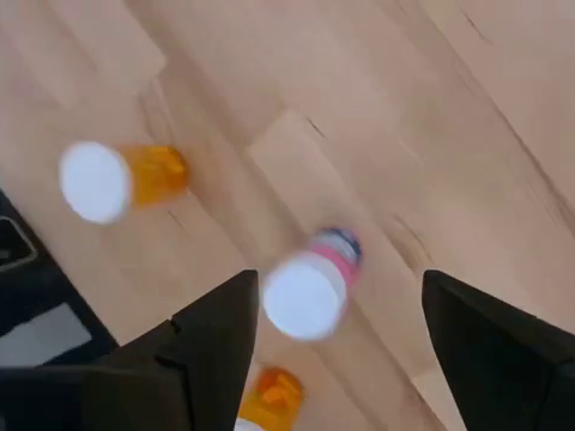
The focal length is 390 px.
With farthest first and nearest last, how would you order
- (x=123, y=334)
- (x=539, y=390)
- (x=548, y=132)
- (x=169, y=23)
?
1. (x=123, y=334)
2. (x=169, y=23)
3. (x=548, y=132)
4. (x=539, y=390)

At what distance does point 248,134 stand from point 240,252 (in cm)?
8.2

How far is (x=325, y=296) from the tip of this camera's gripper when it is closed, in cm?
7.4

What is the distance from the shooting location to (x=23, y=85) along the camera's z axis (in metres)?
0.310

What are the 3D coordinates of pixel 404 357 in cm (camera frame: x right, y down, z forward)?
(7.8, 9.5, 25.6)

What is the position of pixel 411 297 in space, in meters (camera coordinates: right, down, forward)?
(0.079, 0.052, 0.246)

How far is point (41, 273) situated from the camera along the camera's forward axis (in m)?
0.340

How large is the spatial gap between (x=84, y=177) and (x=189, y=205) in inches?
2.98

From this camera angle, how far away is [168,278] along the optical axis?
0.305 metres

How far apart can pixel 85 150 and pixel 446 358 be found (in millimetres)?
209

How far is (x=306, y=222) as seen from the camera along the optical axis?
0.258 meters

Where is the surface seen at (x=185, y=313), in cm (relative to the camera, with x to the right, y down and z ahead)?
(-2.0, 2.0, 7.9)

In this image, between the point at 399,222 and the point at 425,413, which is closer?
the point at 399,222

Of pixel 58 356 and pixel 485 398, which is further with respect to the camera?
pixel 58 356

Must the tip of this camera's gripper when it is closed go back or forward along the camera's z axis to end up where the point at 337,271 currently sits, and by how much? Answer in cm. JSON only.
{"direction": "forward", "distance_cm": 8.1}

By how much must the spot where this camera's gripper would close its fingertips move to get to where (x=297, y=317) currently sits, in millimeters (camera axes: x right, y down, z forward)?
(-11, 30, 79)

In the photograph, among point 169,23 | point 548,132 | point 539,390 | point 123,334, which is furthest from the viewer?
point 123,334

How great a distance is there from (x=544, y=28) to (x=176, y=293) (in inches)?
11.42

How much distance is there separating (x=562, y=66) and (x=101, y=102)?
0.958ft

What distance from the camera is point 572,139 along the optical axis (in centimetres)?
19.8

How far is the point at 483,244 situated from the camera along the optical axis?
224 mm

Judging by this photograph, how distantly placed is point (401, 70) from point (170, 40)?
0.151m

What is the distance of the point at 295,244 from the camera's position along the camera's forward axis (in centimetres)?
26.4

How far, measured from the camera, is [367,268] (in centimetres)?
25.1

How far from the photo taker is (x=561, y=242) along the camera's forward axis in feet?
0.689

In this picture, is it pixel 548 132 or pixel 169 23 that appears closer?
pixel 548 132

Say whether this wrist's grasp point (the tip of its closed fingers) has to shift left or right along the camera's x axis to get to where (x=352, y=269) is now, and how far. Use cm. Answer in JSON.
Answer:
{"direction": "right", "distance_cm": 2.0}
